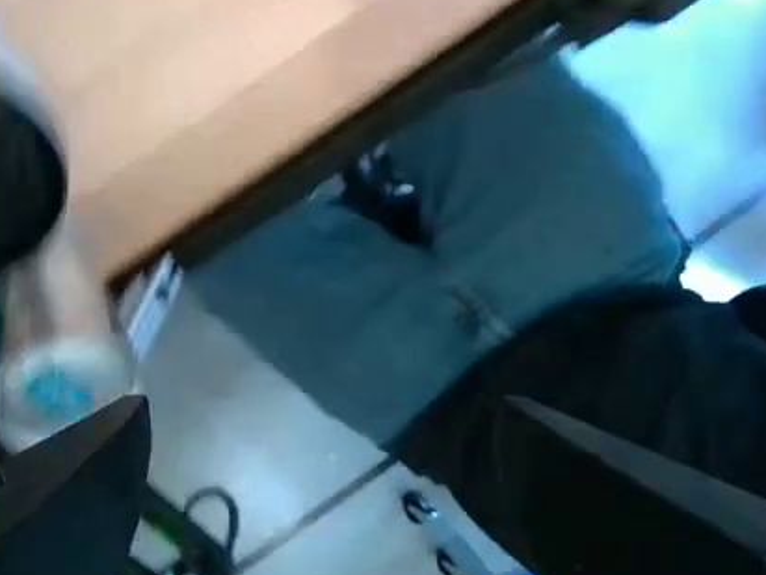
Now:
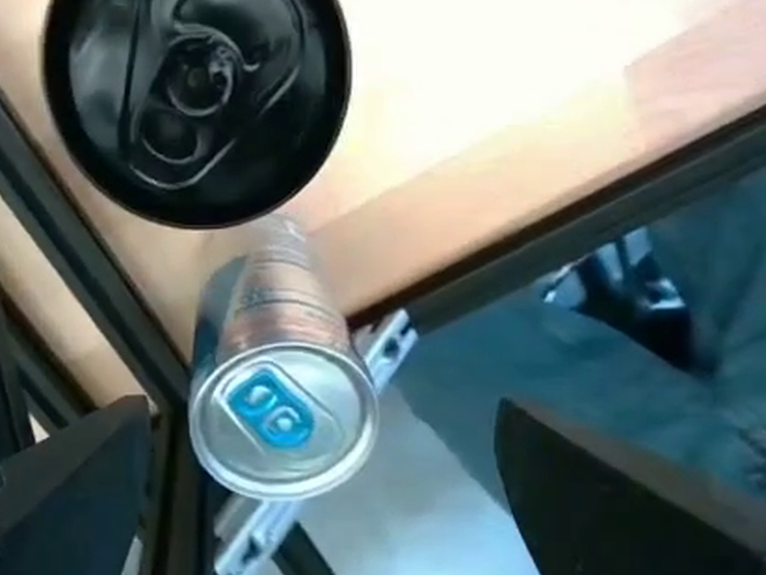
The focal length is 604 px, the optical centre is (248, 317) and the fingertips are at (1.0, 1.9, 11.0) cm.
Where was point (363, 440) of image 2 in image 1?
[136, 387]
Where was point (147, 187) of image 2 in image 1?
out of view
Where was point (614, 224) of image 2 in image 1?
[346, 150]
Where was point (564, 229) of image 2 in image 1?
[304, 165]
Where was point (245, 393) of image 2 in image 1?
[30, 383]
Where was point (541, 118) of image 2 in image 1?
[264, 84]
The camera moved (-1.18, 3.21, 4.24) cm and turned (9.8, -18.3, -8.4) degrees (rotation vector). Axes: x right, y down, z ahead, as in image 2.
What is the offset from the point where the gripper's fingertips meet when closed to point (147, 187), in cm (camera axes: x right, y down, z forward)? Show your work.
Same point in image 1: out of view, so can't triangulate
Estimated depth ≈ 11.4 cm
Right of the camera = (x - centre x) * depth / focal length = (147 - 248) * 11.4 / 604 = -1.9 cm
Down from the camera = (y - centre y) * depth / focal length = (187 - 317) * 11.4 / 604 = -2.5 cm
Offset = (right, down, depth) - fingertips = (-1.9, -2.5, 11.4) - (1.0, 1.9, 11.0) = (-2.9, -4.4, 0.4) cm
If I closed now, would that point be between the fingertips? no
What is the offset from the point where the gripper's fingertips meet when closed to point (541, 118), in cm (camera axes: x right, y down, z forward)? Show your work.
Same point in image 1: (264, 84)
Lens distortion: small
Without the rotation = (264, 84) rotated by (-9.8, 18.3, 8.4) degrees = (487, 204)
Shift in y = 204 - 118 = 86 px
Pixels from centre = 204 - 317 = -113 px
Depth = (focal length * move down - pixels from centre * move ahead) / shift = (604 * 3.21 - (-113) * 4.24) / 86 = (1938.84 - (-479.12)) / 86 = 2417.96 / 86 = 28.1 cm
Right of the camera ≈ 13.8 cm
Down from the camera ≈ -9.3 cm
Offset = (right, down, depth) - fingertips = (13.8, -9.3, 28.1) - (1.0, 1.9, 11.0) = (12.8, -11.2, 17.1) cm
If I closed now, would that point be between the fingertips? no
